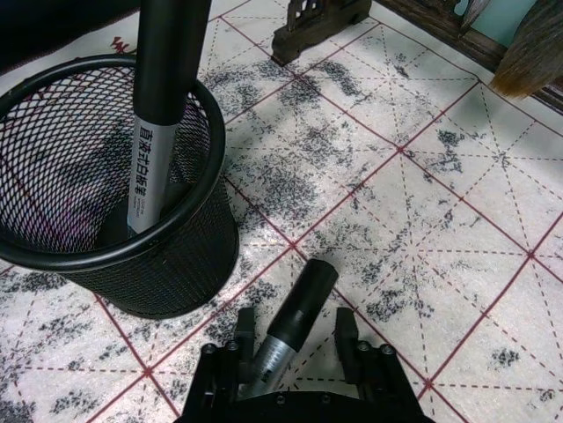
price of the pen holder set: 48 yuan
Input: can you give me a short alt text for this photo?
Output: a robot gripper reaches over a white mat with red grid lines, next to a black container.
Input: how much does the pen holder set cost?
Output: the pen holder set costs 48 yuan.
Input: Find the depth of the surface at (x=387, y=270).
Output: Roughly 19.8 centimeters from the viewpoint.
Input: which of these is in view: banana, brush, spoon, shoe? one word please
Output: brush
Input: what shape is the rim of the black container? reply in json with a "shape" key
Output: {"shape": "round"}
Input: How much extra depth does the surface at (x=271, y=48) have over the marker near (x=299, y=308)?
Output: About 11.3 centimeters.
